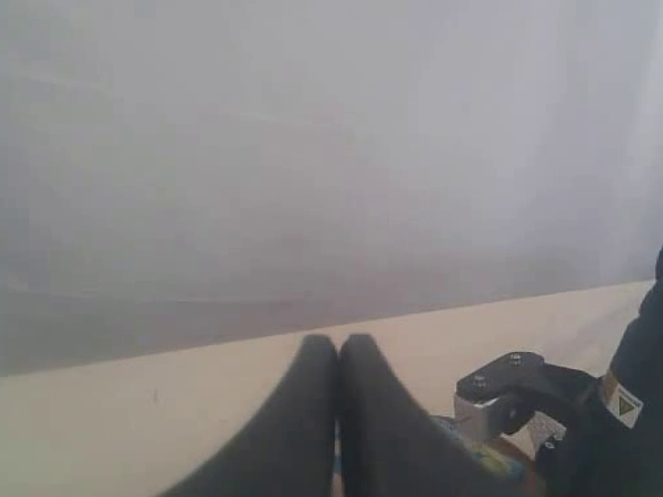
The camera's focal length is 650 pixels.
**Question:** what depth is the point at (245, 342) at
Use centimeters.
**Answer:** 76.7 centimeters.

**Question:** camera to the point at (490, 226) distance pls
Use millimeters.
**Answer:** The point at (490, 226) sits about 934 millimeters away.

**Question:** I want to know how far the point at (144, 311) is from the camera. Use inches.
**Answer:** Depth: 31.4 inches.

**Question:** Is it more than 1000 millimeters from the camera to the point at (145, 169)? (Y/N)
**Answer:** N

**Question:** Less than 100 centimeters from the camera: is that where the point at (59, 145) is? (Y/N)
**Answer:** Y

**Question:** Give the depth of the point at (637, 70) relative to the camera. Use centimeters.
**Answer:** The depth is 90.8 centimeters.

